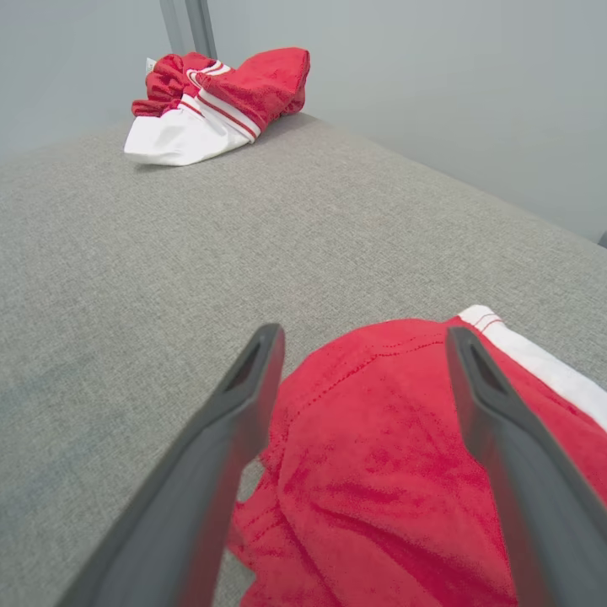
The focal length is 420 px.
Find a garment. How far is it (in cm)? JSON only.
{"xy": [212, 104], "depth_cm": 37.9}
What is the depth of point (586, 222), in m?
0.587
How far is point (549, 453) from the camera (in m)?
0.070
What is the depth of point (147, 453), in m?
0.189
